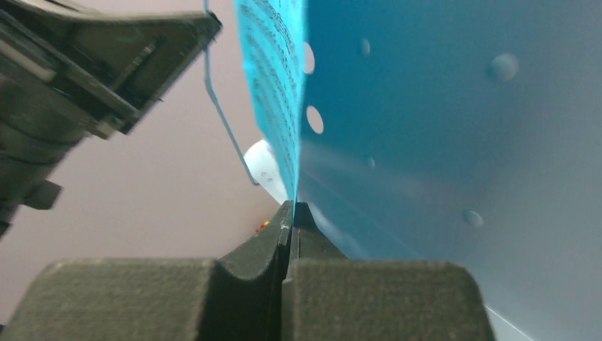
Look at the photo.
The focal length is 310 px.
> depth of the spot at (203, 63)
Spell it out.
fifty-nine centimetres
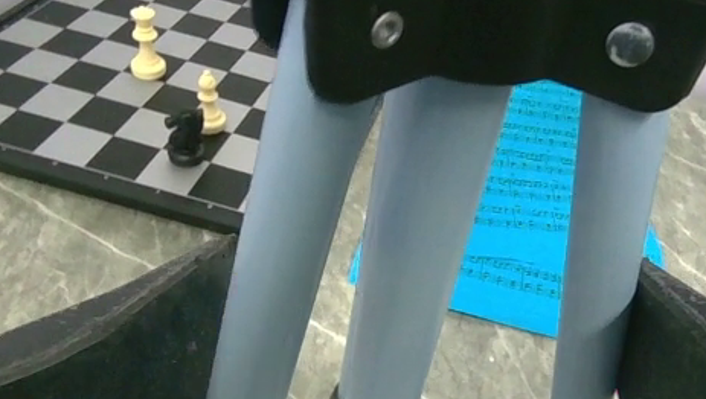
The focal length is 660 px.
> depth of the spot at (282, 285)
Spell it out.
ten centimetres
